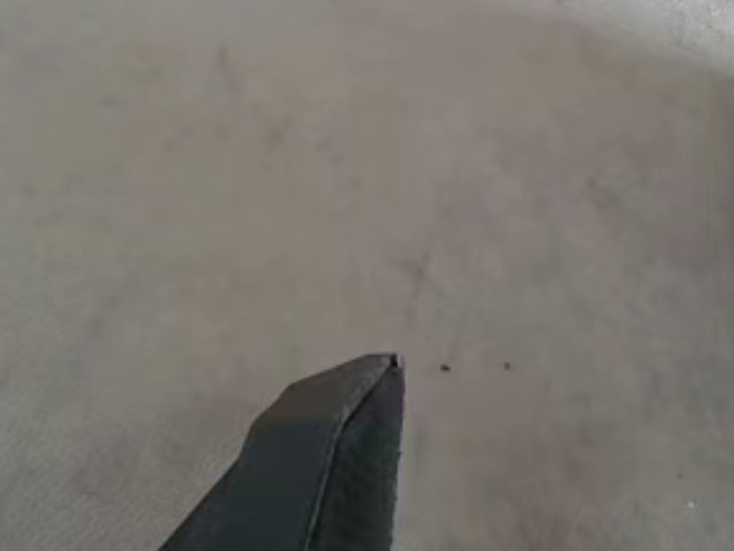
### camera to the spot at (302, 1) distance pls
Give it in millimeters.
Approx. 171mm.

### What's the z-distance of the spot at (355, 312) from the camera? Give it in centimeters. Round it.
Approx. 13cm.

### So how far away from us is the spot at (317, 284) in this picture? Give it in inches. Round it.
Approx. 5in.

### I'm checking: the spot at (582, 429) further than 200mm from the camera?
No.

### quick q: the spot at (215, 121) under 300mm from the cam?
Yes.

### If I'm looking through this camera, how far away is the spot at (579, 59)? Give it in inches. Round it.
Approx. 7in.

